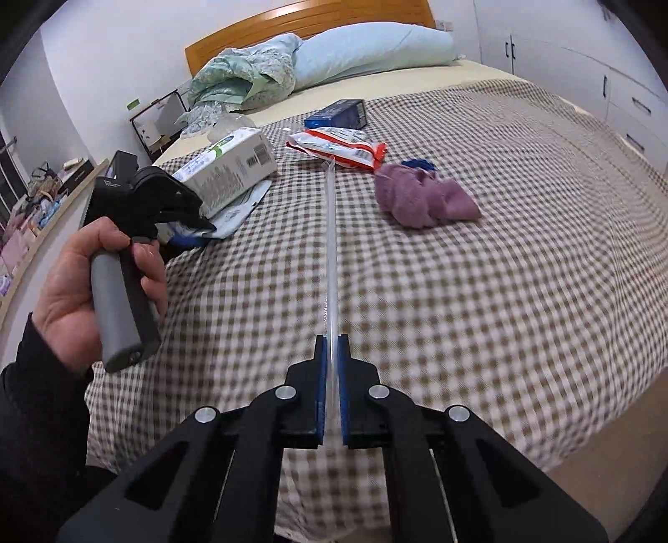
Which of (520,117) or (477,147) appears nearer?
(477,147)

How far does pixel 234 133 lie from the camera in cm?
29.8

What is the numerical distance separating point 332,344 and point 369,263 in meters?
0.100

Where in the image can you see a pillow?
(372, 50)

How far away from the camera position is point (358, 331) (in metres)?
0.178

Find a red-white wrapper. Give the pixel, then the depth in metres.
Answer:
[338,146], 0.323 metres

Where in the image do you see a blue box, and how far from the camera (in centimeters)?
(336, 115), 38.0 centimeters

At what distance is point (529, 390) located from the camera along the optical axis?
0.120 meters

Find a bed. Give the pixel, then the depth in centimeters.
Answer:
(459, 293), 17.9 centimeters

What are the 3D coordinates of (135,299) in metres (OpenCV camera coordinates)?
(-0.135, 0.015, 0.139)

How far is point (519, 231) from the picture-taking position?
20.0 centimetres

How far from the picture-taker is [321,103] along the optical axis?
25.65 inches

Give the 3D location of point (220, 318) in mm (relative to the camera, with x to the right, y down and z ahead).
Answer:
(-98, 36, 209)

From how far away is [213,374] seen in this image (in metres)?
0.180

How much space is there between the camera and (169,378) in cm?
18.1

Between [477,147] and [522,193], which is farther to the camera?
[477,147]

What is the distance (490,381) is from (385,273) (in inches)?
4.57

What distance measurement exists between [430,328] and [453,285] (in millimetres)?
43

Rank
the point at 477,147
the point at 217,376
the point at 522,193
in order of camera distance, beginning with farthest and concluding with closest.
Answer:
1. the point at 477,147
2. the point at 522,193
3. the point at 217,376

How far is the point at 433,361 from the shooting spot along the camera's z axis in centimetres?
15.3

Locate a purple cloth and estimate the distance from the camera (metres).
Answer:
[422, 196], 0.220 metres

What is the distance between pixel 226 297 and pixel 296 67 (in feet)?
3.629

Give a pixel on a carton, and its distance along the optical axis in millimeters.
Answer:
(228, 167), 286 millimeters
